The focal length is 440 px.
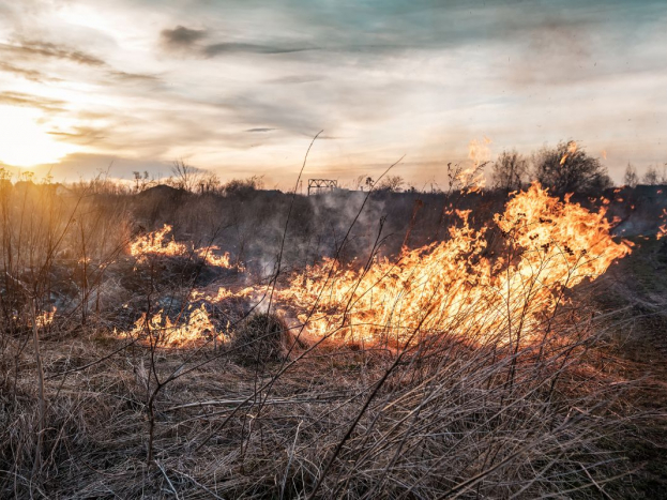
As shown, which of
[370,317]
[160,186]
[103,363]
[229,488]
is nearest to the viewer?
[229,488]

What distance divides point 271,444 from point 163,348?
3.09 m

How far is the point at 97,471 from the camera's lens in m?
2.51

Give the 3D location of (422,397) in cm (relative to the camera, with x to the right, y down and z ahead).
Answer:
(52, 88, 265)

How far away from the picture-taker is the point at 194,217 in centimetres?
1938

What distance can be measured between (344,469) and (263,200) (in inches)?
1040

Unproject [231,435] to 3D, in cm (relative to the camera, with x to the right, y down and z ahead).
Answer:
(-70, 127, 303)

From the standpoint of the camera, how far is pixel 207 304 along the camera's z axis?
29.8 feet

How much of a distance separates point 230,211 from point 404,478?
20.6 meters

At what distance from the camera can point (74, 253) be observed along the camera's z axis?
1114cm

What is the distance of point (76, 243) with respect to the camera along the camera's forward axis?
1089cm

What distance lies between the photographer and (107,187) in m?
15.9

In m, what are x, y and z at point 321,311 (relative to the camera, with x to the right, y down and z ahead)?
(-0.21, 1.08, 7.86)

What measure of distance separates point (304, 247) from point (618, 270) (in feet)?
34.4

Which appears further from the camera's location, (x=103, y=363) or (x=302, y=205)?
(x=302, y=205)

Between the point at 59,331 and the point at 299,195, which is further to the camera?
the point at 299,195

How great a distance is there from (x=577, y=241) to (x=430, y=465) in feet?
18.3

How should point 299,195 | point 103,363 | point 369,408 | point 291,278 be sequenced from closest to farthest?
point 369,408, point 103,363, point 291,278, point 299,195

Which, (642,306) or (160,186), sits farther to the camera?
(160,186)

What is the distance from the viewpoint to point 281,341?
218 inches

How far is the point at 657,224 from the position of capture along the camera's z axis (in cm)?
2979

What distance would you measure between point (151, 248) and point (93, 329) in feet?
22.8

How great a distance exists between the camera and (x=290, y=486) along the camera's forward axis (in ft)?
7.79
